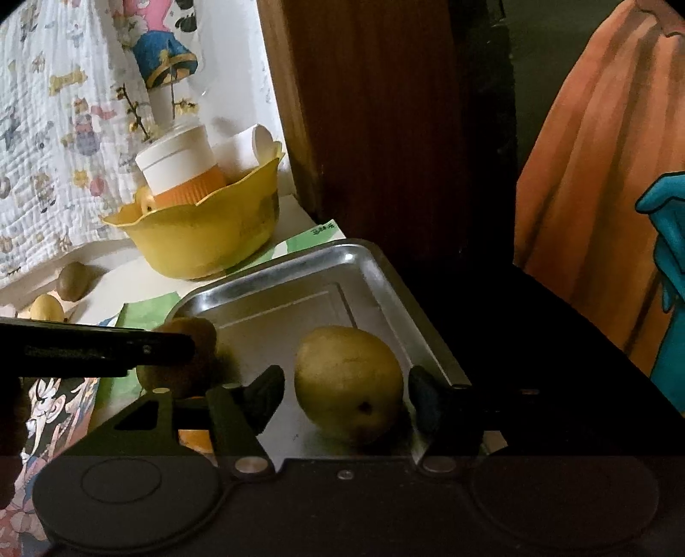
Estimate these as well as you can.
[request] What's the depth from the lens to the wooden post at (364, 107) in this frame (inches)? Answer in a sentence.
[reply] Looking through the camera, the wooden post at (364, 107) is about 12.1 inches away.
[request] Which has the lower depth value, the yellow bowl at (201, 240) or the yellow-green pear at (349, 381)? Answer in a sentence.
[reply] The nearer to the camera, of the yellow bowl at (201, 240) and the yellow-green pear at (349, 381), is the yellow-green pear.
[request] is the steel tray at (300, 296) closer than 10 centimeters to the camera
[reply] No
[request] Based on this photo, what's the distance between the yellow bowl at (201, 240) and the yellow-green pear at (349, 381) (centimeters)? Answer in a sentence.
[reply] Measured point to point, the yellow bowl at (201, 240) and the yellow-green pear at (349, 381) are 21.7 centimeters apart.
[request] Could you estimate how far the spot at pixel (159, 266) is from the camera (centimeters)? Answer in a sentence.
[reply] The distance from the camera to the spot at pixel (159, 266) is 29.7 centimeters.
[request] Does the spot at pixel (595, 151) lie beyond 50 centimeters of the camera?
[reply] No
